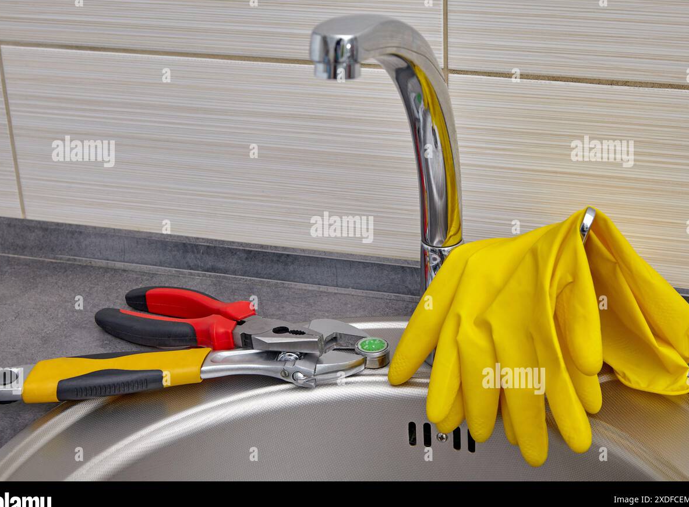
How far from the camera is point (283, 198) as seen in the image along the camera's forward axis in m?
0.77

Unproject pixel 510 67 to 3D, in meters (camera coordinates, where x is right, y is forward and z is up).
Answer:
(0.15, 0.66, 0.16)

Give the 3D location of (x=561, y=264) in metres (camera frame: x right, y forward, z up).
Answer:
(0.16, 0.55, -0.01)

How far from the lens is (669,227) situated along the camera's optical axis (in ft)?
2.18

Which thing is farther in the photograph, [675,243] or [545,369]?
[675,243]

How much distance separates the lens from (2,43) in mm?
807

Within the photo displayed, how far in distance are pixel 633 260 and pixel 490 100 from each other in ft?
0.64

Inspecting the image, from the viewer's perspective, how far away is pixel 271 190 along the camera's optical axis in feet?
2.54

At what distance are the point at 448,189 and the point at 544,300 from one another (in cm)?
13

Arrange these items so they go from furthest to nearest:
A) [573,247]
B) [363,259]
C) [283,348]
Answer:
[363,259] > [283,348] > [573,247]

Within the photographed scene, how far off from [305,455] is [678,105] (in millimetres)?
433

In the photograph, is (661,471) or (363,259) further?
(363,259)

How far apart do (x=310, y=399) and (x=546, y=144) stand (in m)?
0.31

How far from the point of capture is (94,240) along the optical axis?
0.86m

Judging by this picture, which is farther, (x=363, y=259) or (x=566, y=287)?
(x=363, y=259)

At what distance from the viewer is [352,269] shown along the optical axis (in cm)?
78

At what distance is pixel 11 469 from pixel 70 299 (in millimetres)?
270

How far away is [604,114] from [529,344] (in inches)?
9.0

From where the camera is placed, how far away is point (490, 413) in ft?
1.87

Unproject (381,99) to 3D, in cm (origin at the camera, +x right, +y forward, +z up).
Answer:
(4, 71, 15)

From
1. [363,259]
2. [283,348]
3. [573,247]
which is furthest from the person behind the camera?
[363,259]

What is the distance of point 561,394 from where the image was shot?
0.55 m

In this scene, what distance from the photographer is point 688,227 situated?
0.66 metres
